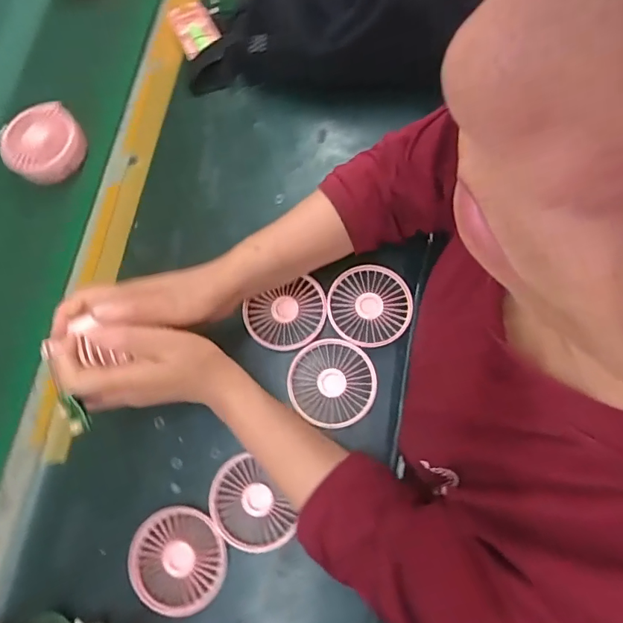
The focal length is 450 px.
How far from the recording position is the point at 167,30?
59.8 cm

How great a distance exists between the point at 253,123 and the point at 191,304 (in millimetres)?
292

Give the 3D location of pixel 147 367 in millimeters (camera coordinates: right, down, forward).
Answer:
(-128, 43, 355)

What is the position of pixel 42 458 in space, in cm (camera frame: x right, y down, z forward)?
(-27.3, 15.0, 46.3)

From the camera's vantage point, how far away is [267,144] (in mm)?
555

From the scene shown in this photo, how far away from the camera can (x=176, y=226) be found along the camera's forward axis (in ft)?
1.743

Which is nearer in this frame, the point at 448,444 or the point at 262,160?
the point at 448,444

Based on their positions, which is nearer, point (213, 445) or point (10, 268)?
point (213, 445)

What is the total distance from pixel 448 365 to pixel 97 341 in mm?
259

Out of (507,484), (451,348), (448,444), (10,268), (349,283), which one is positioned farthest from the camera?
(10,268)

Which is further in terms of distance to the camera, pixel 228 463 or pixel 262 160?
pixel 262 160

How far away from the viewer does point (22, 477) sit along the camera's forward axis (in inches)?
18.10

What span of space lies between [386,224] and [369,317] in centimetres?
10.0

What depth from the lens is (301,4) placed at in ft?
1.638

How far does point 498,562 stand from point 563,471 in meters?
0.052

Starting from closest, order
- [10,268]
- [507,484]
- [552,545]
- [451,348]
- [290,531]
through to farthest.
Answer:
[552,545]
[507,484]
[451,348]
[290,531]
[10,268]

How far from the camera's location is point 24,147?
537 millimetres

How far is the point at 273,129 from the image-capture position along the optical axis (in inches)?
21.95

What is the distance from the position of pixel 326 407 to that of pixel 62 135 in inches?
17.76

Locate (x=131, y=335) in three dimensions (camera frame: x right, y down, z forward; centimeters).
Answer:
(-13.9, 1.9, 35.2)

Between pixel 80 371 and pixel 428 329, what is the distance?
0.899ft

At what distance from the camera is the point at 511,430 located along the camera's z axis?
0.227 meters

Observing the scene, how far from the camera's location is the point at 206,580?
419 millimetres
